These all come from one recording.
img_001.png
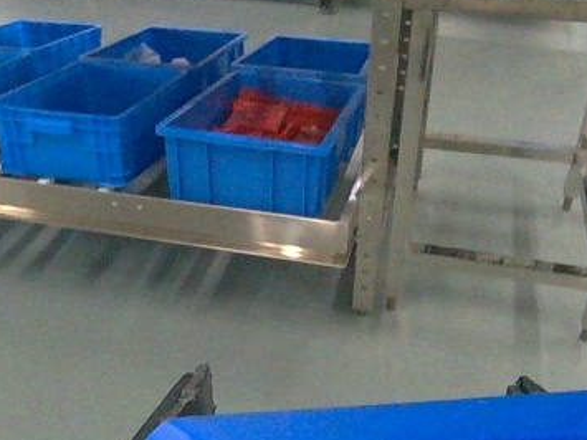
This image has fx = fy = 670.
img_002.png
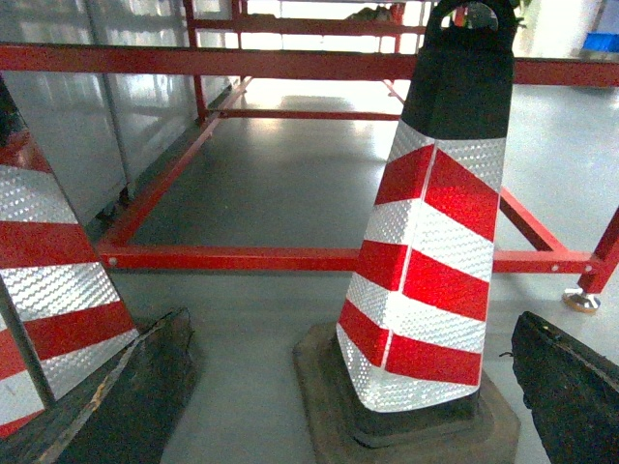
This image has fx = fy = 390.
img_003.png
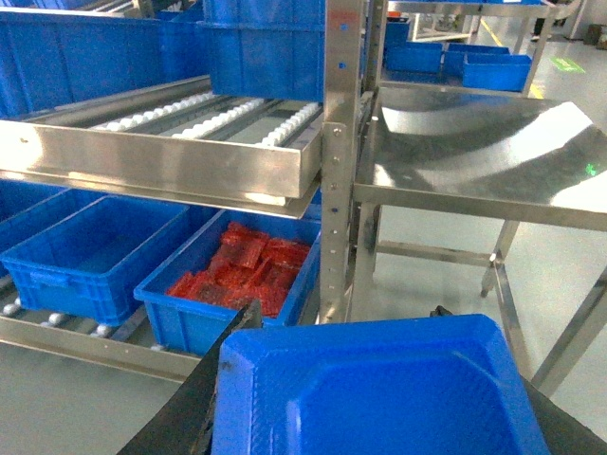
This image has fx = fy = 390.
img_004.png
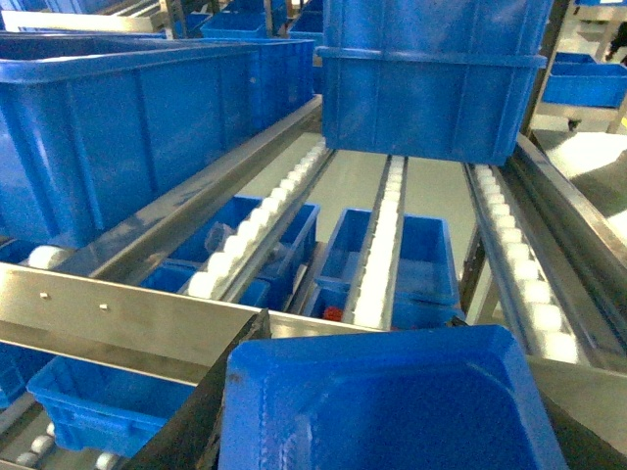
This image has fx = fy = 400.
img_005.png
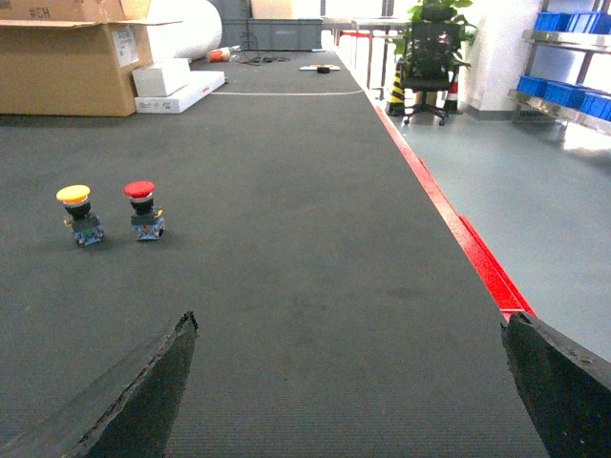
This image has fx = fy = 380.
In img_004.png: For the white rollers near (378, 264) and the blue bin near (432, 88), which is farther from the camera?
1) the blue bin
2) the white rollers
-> 1
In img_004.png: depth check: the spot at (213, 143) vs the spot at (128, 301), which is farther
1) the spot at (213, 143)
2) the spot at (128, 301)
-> 1
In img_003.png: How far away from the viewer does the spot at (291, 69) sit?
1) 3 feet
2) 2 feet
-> 1
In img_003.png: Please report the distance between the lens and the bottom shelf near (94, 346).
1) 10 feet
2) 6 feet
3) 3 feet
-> 3
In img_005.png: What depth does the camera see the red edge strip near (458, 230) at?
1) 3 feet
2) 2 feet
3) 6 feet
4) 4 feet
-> 2
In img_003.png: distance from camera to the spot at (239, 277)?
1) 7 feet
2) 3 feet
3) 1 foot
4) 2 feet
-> 2
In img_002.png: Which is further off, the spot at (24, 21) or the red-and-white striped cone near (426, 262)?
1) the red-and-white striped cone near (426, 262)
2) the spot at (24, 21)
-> 2
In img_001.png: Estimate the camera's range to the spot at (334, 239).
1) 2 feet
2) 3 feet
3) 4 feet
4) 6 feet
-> 3
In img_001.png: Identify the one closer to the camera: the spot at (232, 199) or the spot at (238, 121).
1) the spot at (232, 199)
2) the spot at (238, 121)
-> 1
